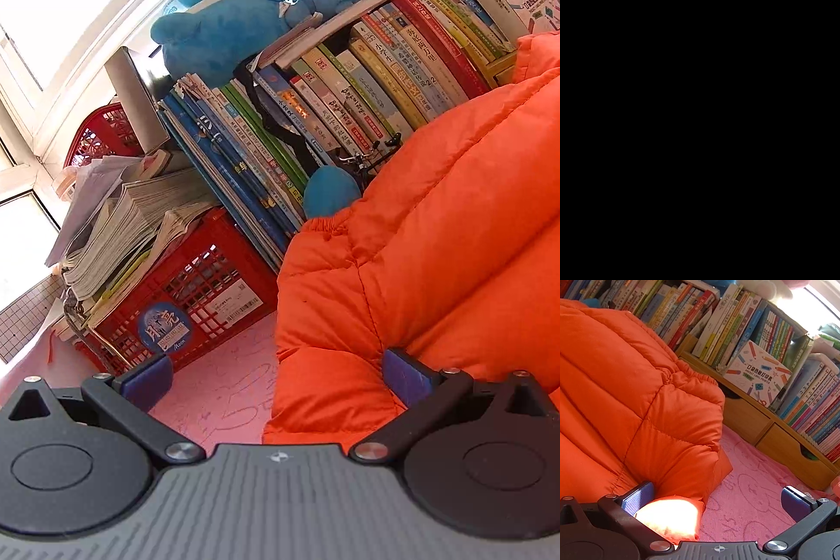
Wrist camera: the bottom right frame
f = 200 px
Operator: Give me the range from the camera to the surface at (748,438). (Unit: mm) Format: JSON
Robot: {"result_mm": 412}
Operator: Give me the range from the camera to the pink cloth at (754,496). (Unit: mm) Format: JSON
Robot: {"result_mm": 256}
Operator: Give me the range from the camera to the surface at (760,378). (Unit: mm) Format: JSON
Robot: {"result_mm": 380}
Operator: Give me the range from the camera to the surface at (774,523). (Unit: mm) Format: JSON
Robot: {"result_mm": 223}
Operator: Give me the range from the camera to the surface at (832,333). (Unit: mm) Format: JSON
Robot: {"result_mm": 413}
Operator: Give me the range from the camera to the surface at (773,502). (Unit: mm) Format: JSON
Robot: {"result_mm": 269}
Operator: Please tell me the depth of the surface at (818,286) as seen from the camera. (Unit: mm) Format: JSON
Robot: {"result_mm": 435}
